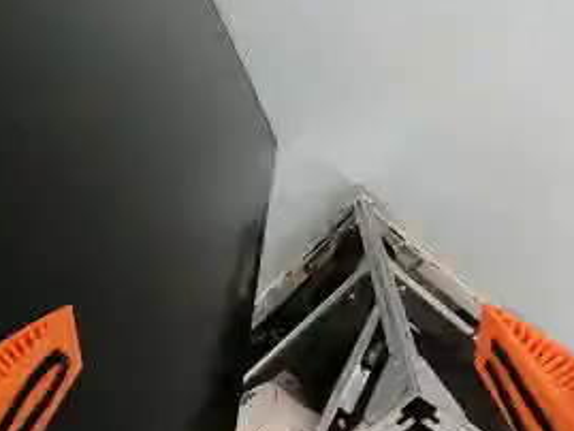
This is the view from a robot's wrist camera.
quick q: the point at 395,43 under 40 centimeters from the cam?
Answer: No.
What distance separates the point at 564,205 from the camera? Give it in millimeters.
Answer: 936 millimeters, roughly.
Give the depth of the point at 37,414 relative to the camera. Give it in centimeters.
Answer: The point at 37,414 sits about 15.4 centimeters away.
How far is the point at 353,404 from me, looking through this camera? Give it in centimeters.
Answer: Somewhere near 51.5 centimeters.
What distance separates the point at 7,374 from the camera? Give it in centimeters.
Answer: The depth is 13.7 centimeters.
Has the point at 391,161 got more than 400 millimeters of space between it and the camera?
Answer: Yes.
